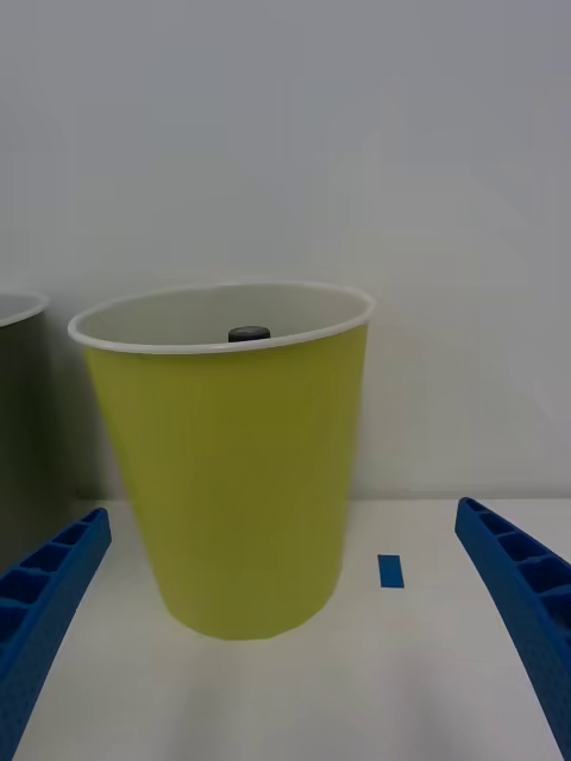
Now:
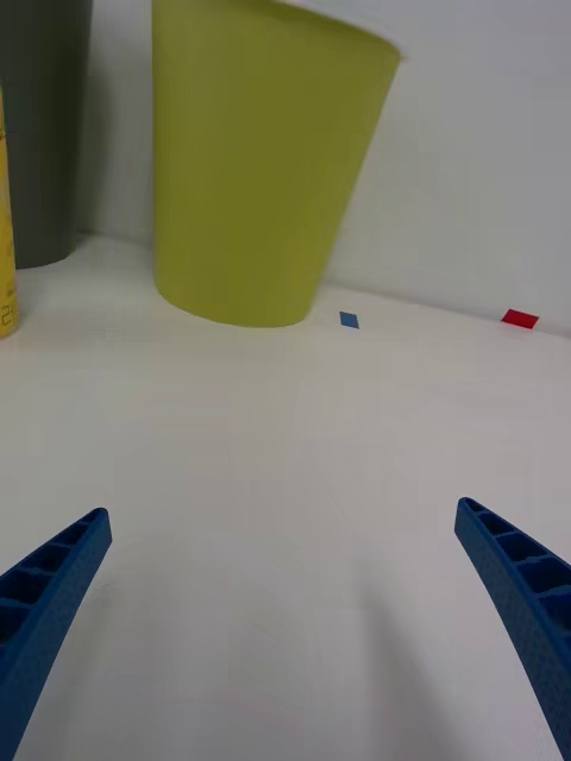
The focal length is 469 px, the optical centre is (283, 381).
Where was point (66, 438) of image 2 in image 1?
out of view
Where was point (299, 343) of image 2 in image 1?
[327, 654]
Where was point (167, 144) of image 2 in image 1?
[125, 471]
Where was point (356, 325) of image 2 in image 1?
[398, 578]
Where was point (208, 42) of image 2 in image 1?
[131, 394]
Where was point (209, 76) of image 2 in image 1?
[143, 422]
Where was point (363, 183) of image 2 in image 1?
[373, 393]
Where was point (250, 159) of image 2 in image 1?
[212, 490]
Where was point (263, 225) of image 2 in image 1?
[248, 544]
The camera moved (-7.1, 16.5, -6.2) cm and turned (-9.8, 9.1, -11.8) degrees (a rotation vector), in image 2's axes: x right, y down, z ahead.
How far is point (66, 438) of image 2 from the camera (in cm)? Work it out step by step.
Same point in image 1: out of view, so can't triangulate
Depth ≈ 24.8 cm
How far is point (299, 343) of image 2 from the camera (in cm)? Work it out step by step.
Same point in image 1: (327, 654)
Lens distortion: small
With the camera's turn undone = (327, 654) rotated by (9.8, -9.1, 11.8) degrees = (207, 553)
Disparity in y = 553 - 343 = 210 px
Pixels from centre = 553 - 381 = 172 px
Depth = (focal length × move down - pixels from centre × move ahead) / disparity = (469 × 16.5 - 172 × (-6.2)) / 210 = (7738.5 - (-1066.4)) / 210 = 8804.9 / 210 = 41.9 cm
